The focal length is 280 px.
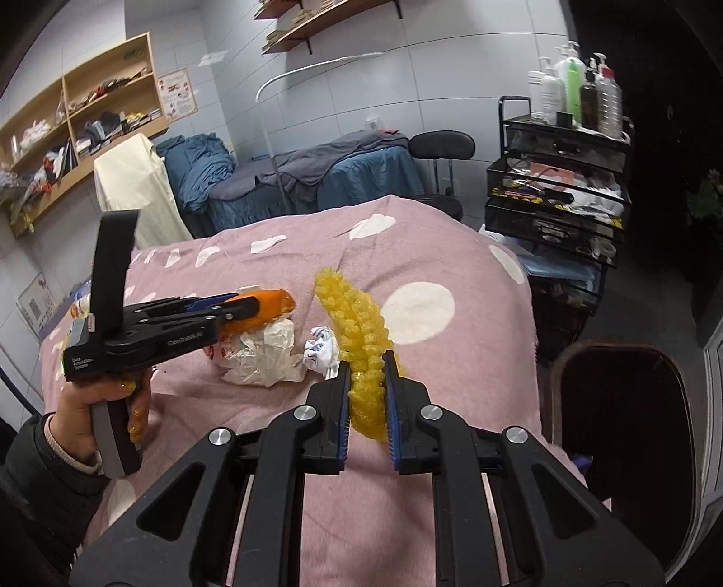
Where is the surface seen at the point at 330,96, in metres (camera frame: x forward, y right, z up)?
(1.371, -0.221, 1.181)

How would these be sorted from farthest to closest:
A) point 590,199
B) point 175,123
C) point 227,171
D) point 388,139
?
point 175,123 > point 227,171 > point 388,139 > point 590,199

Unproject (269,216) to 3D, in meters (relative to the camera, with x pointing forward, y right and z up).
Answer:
(1.128, -0.420, 0.327)

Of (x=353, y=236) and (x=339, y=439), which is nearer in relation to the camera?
(x=339, y=439)

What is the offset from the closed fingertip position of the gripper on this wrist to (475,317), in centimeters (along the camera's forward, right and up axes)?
(9.6, 9.2, 1.4)

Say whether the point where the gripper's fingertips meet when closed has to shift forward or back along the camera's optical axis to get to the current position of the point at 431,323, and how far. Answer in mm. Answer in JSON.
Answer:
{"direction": "forward", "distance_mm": 99}

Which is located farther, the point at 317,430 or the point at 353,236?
the point at 353,236

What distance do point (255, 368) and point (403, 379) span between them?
6.98 inches

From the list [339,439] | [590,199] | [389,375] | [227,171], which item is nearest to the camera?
[339,439]

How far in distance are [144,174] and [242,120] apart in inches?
55.49

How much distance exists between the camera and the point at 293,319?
0.306 metres

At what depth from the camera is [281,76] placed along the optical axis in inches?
28.61

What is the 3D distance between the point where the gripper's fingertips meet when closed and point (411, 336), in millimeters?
103

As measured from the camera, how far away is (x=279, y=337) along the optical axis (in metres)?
0.232

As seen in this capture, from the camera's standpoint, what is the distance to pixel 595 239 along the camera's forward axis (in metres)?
0.429

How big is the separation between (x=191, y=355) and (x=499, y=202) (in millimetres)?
626

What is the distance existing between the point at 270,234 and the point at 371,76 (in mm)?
1221

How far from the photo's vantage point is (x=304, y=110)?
5.166 ft

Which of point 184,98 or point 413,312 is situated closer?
point 413,312

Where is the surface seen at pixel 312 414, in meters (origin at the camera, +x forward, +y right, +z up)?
(0.075, -0.016, -0.036)

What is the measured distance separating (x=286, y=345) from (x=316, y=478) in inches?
4.62

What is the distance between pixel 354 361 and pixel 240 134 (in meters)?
2.998

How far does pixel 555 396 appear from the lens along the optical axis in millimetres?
203

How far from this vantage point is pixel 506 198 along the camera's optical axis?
520 millimetres

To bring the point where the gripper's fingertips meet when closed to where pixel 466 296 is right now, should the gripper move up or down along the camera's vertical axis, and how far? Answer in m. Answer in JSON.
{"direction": "up", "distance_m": 0.032}

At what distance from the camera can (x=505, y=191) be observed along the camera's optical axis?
1.733 ft

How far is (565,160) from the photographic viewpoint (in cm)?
46.6
